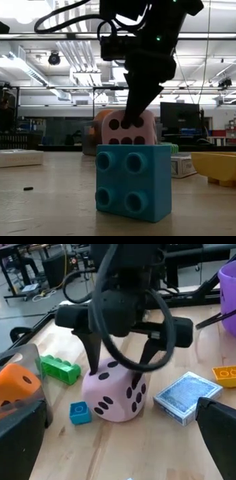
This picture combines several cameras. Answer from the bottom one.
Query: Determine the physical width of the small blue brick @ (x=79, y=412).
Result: Approximately 4 centimeters.
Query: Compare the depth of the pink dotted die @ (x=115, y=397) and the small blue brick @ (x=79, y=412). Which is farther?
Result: The small blue brick sits farther back.
